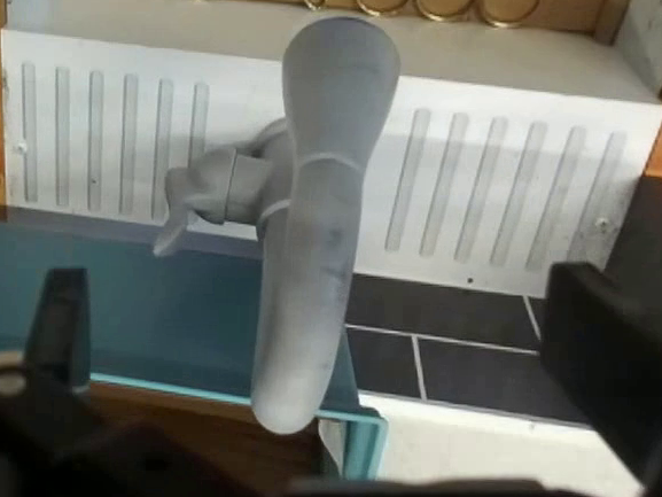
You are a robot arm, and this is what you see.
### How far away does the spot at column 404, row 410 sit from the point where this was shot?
15.5 inches

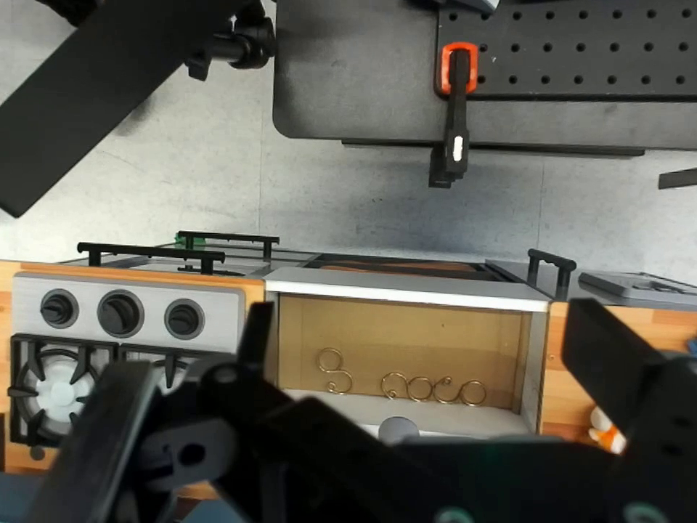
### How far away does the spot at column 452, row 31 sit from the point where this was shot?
18.2 inches

